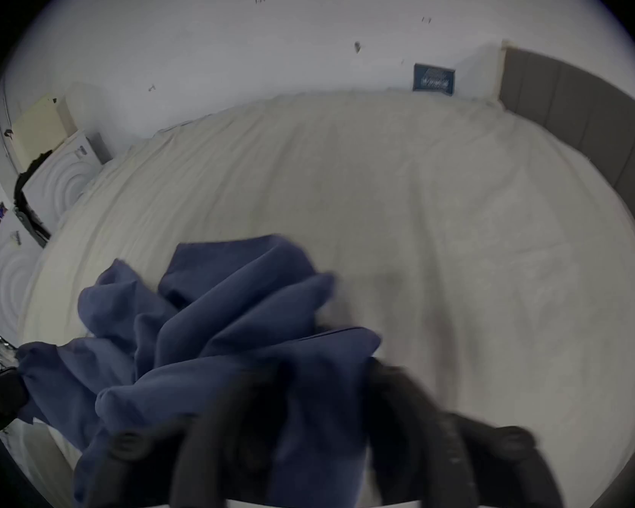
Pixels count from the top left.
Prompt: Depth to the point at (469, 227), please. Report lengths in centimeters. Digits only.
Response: 16.3

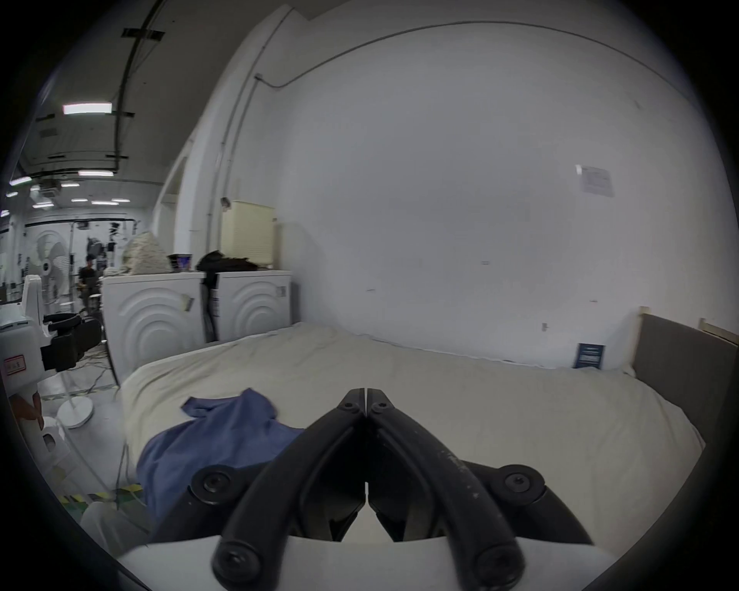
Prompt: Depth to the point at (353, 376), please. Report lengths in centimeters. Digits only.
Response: 72.8

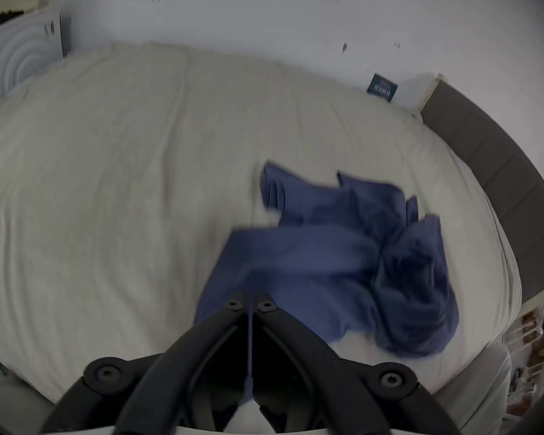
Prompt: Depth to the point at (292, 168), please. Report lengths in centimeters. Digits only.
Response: 31.0

